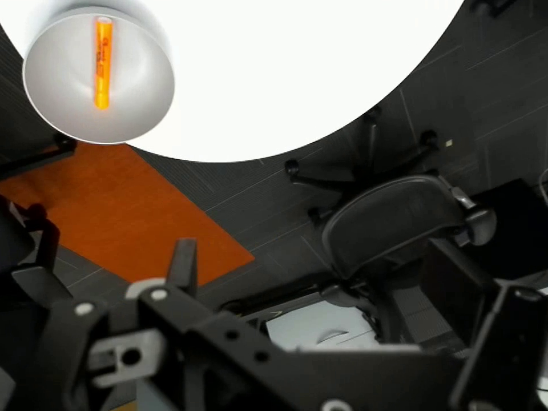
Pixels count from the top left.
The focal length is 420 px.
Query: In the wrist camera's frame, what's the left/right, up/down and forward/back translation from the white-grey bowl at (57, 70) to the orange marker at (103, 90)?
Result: 4.5 centimetres right / 1.4 centimetres down / 3.7 centimetres forward
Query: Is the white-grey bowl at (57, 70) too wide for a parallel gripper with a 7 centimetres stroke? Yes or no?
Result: Yes
